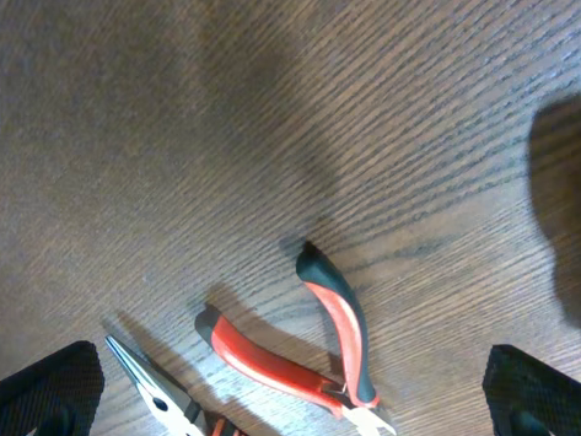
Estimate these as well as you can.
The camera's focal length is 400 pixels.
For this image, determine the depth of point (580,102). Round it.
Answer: The depth is 12 cm.
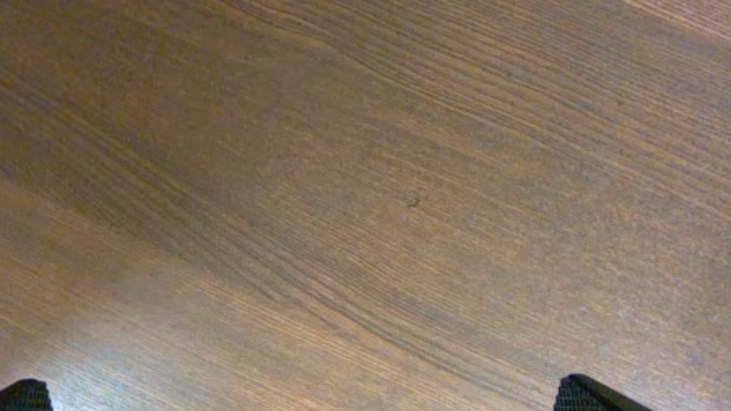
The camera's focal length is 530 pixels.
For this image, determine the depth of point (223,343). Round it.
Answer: The depth is 36 cm.
